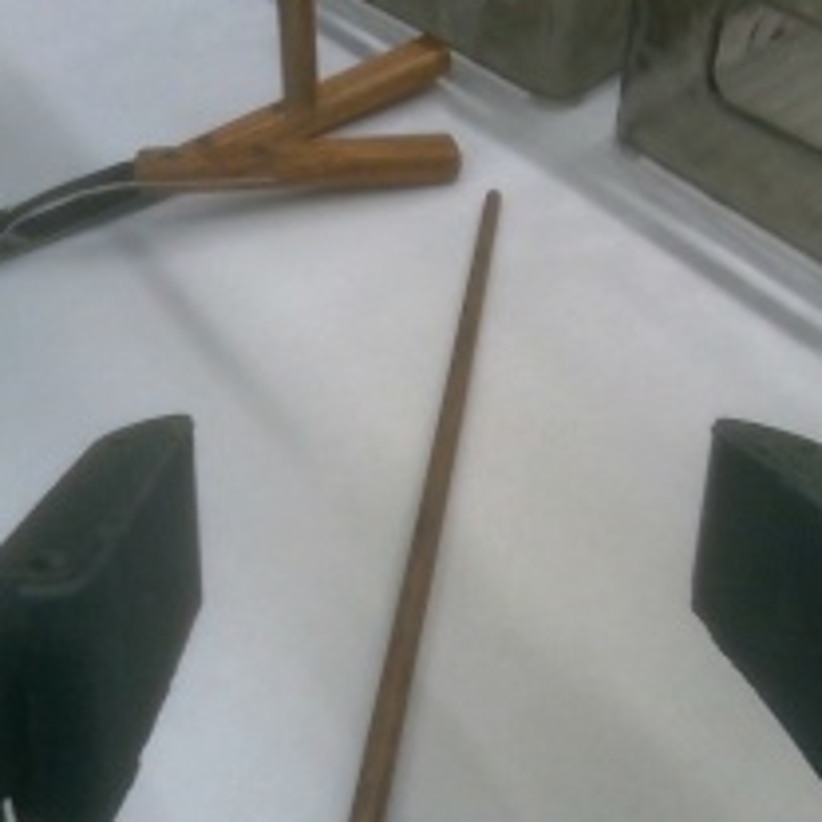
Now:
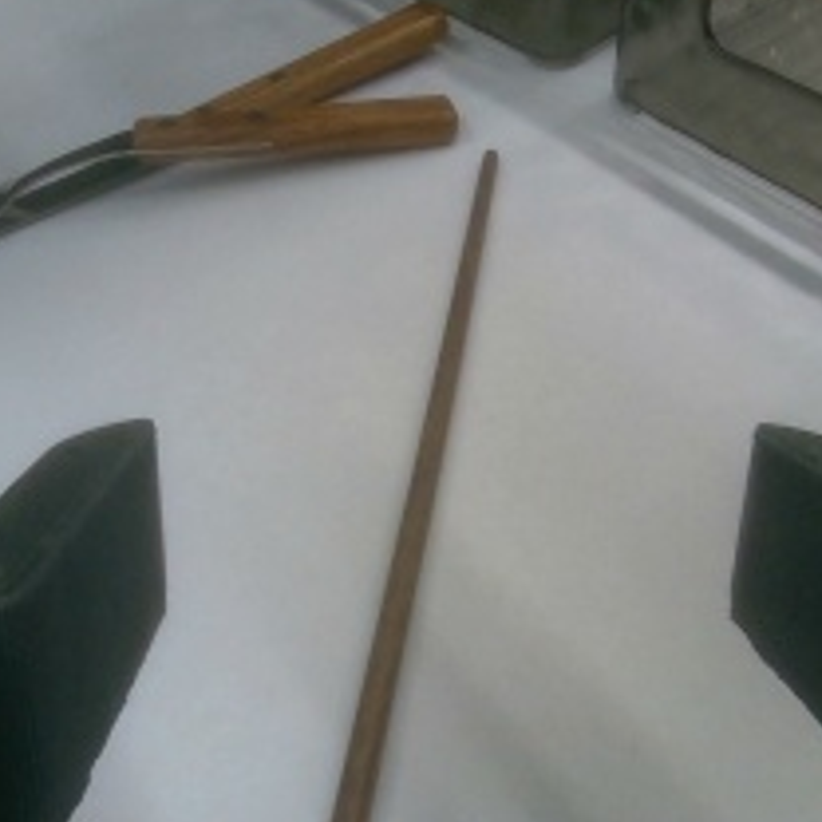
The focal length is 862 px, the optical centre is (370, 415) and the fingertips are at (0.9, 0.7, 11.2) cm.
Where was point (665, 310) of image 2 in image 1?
[666, 359]
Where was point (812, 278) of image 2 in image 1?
[811, 332]
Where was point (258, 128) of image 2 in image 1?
[262, 162]
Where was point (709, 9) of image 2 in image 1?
[714, 57]
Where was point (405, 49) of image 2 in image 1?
[408, 84]
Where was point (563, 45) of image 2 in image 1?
[565, 84]
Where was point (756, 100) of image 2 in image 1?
[756, 149]
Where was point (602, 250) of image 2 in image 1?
[604, 297]
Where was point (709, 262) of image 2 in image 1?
[709, 312]
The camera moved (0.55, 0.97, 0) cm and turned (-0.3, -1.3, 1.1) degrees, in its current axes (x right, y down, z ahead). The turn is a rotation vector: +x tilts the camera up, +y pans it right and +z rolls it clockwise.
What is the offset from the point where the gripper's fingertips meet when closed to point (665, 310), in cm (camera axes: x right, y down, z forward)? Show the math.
In image 1: (666, 359)
Lens distortion: small
Corrected for the turn = (666, 359) rotated by (0.3, 1.3, -1.1) degrees = (687, 348)
Disparity in y = 348 - 310 = 38 px
Pixels from centre = 348 - 415 = -67 px
Depth = (focal length * move down - pixels from centre * move ahead) / disparity = (862 * 0.97 - (-67) * 0) / 38 = (836.14 - 0) / 38 = 836.14 / 38 = 22.0 cm
Right of the camera = (x - centre x) * depth / focal length = (665 - 370) * 22.0 / 862 = 7.5 cm
Down from the camera = (y - centre y) * depth / focal length = (310 - 415) * 22.0 / 862 = -2.7 cm
Offset = (right, down, depth) - fingertips = (7.5, -2.7, 22.0) - (0.9, 0.7, 11.2) = (6.6, -3.4, 10.8) cm
Would the fingertips close on that exact spot? no
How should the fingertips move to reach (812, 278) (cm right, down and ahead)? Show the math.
In image 1: (811, 332)
Lens distortion: small
Corrected for the turn = (811, 332) rotated by (0.3, 1.3, -1.1) degrees = (834, 318)
Disparity in y = 318 - 278 = 40 px
Pixels from centre = 318 - 415 = -97 px
Depth = (focal length * move down - pixels from centre * move ahead) / disparity = (862 * 0.97 - (-97) * 0) / 40 = (836.14 - 0) / 40 = 836.14 / 40 = 20.9 cm
Right of the camera = (x - centre x) * depth / focal length = (812 - 370) * 20.9 / 862 = 10.7 cm
Down from the camera = (y - centre y) * depth / focal length = (278 - 415) * 20.9 / 862 = -3.3 cm
Offset = (right, down, depth) - fingertips = (10.7, -3.3, 20.9) - (0.9, 0.7, 11.2) = (9.8, -4.0, 9.7) cm
Would the fingertips close on that exact spot? no
